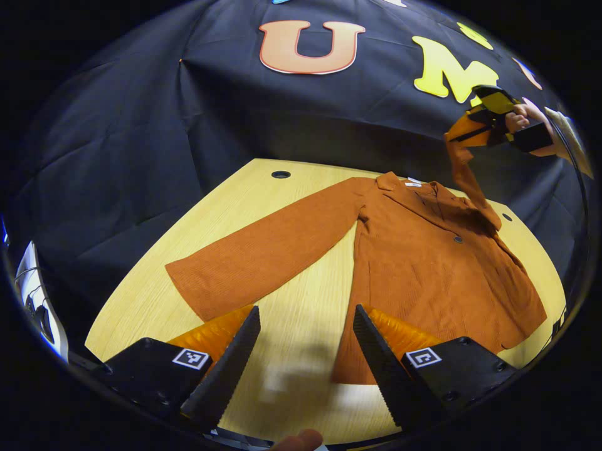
Question: Point (282,284) nearer to the lens than point (361,214)?
Answer: yes

Question: ok so point (275,250) and point (421,156), which one is further away from the camera in this shot
Answer: Point (421,156) is the farther one.

Question: I want to know how far point (202,156) is from the camera. Use centimeters.
Answer: About 60.0 centimeters.

Question: farther from camera: point (298,135) or point (333,287)?
Answer: Point (298,135) is the farther one.

Question: How far do you reckon point (282,284) is from point (333,287) (centimeters)?
Answer: Estimated: 6.6 centimeters.

